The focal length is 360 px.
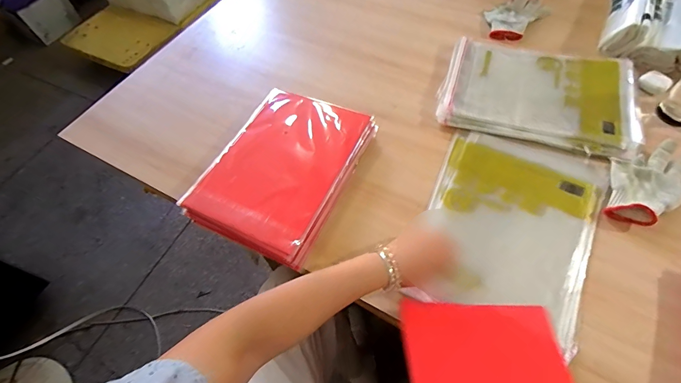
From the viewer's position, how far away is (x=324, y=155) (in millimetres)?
617

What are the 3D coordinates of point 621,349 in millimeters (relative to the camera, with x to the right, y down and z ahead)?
(365, 206, 464)

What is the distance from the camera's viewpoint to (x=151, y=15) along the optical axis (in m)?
1.86

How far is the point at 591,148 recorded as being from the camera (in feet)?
2.03

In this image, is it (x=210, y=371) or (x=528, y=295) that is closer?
(x=210, y=371)

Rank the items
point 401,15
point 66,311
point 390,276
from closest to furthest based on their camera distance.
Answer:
point 390,276
point 401,15
point 66,311

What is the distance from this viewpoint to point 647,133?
64.8 centimetres

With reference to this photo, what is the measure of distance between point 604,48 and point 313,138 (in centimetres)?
64.8

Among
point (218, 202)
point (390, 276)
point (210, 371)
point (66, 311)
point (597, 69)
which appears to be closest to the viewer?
point (210, 371)

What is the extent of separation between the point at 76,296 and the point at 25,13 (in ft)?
5.24

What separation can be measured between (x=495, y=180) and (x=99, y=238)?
1.54 metres

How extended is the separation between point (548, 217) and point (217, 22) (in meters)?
0.84

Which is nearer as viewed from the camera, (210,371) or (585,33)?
(210,371)

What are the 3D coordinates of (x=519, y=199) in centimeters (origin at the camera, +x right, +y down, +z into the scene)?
(29.3, 1.2, 58.4)

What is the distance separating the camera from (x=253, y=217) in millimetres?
557

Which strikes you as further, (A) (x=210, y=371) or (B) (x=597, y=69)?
(B) (x=597, y=69)

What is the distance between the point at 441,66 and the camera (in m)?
0.76

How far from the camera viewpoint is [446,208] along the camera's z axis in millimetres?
591

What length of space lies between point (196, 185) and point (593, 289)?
625 millimetres

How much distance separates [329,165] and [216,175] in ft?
0.64

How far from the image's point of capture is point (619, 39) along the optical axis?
726mm

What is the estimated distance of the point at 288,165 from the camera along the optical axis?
618 mm

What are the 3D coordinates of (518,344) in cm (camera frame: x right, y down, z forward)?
(23.1, 19.9, 46.4)
